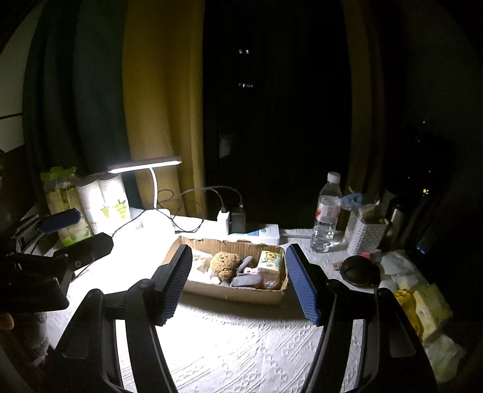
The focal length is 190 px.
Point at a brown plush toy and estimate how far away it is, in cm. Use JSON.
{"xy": [224, 264], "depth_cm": 37.4}
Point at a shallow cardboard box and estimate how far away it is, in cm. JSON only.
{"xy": [251, 295], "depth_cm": 31.5}
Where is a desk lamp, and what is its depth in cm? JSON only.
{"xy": [145, 165], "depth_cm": 32.9}
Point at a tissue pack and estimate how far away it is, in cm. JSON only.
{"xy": [271, 261], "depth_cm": 36.5}
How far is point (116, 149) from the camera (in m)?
0.575
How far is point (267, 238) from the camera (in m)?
0.511
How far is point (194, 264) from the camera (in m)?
0.377
